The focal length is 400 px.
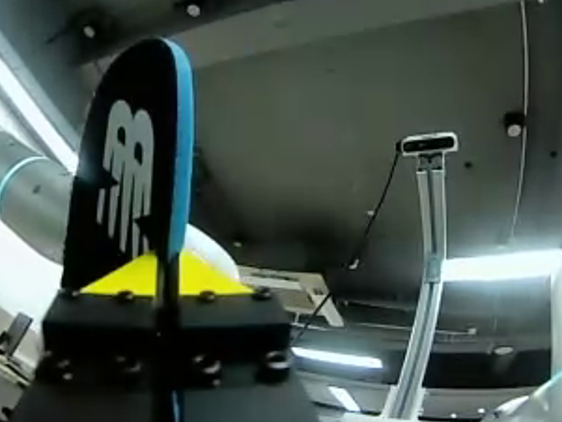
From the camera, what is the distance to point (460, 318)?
12.155 ft

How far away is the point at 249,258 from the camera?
4432 mm

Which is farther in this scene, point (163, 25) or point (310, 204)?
point (310, 204)

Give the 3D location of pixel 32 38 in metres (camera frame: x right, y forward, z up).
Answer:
(-1.903, 2.391, 1.306)

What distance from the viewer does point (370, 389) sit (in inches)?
189.98

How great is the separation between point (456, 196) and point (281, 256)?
201.6 centimetres

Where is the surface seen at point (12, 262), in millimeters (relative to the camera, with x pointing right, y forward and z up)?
(-2132, 2692, -544)

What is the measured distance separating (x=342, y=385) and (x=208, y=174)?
136.04 inches

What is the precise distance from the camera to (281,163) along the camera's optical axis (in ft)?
10.63

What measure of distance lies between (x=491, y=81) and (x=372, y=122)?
89.8cm

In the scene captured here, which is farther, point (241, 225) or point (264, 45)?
point (241, 225)

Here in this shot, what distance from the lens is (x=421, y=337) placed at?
0.67m

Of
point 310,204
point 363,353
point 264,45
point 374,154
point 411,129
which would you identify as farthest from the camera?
point 363,353

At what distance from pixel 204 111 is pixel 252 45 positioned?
1.06m

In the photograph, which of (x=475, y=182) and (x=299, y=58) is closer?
(x=299, y=58)

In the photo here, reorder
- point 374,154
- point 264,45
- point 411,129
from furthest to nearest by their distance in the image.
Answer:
point 374,154 → point 411,129 → point 264,45

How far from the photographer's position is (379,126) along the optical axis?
104.80 inches

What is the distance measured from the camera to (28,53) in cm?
239.0

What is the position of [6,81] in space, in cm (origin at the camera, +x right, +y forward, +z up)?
(-197.1, 223.0, 88.5)

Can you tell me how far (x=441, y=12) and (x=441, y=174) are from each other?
1.47 metres

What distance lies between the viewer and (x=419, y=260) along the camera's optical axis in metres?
3.57

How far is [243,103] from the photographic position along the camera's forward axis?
2880 mm

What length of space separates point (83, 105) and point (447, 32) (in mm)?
2831
